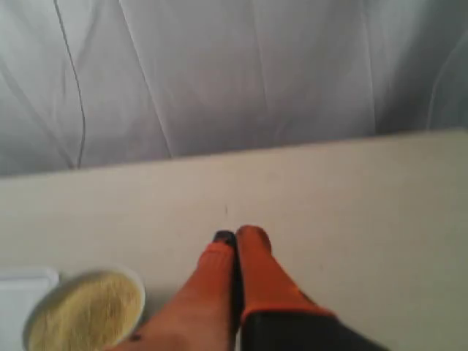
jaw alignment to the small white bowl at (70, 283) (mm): left 181; down 198
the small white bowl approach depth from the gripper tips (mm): 236
